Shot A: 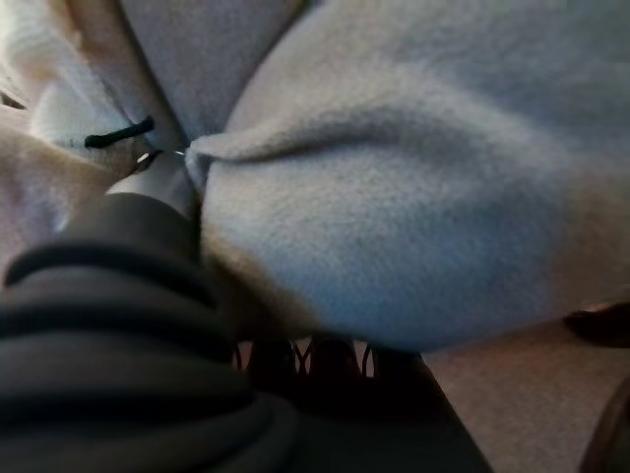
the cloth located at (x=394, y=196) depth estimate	2 inches
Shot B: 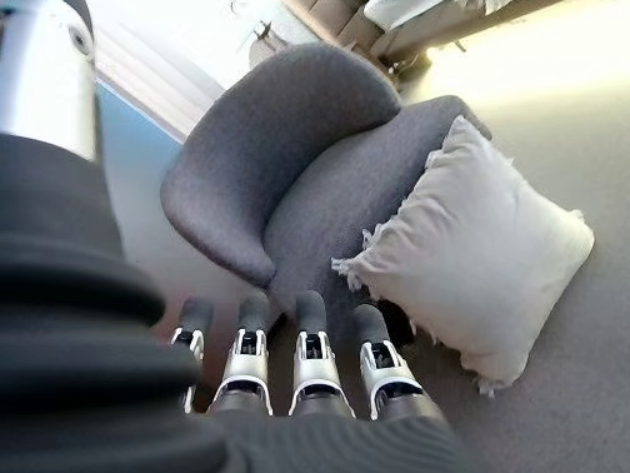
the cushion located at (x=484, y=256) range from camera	31 inches
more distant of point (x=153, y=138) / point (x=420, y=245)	point (x=153, y=138)
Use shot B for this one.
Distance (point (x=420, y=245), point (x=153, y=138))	42 inches
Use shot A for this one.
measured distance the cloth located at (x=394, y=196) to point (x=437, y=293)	1 inch
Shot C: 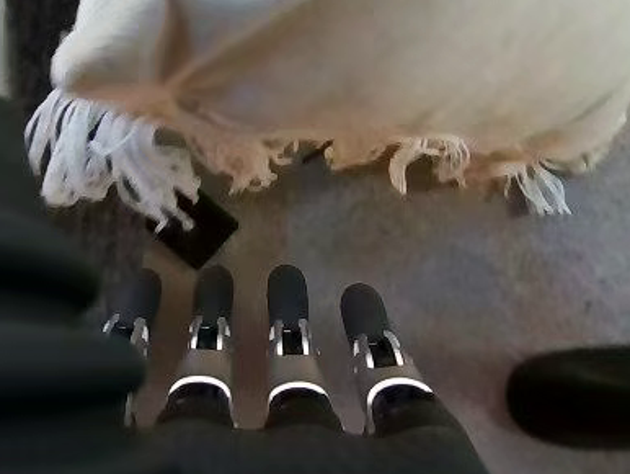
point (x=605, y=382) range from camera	18 inches
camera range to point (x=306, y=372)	5 inches
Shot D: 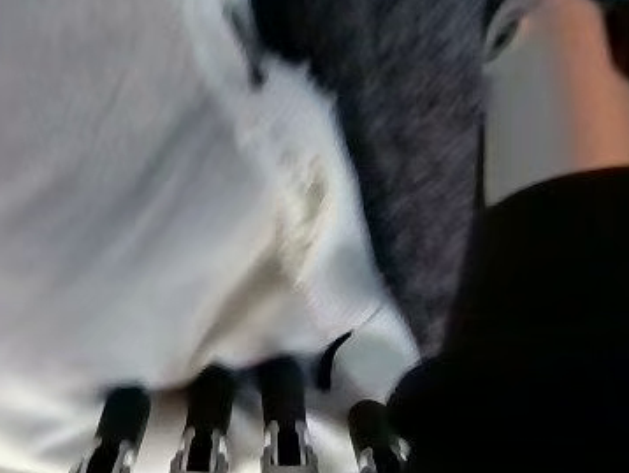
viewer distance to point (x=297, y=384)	6 inches
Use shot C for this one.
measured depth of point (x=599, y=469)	19 inches
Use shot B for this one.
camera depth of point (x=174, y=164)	52 inches
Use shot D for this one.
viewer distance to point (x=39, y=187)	5 inches
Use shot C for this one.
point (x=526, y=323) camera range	19 inches
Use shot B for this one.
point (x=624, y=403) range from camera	29 inches
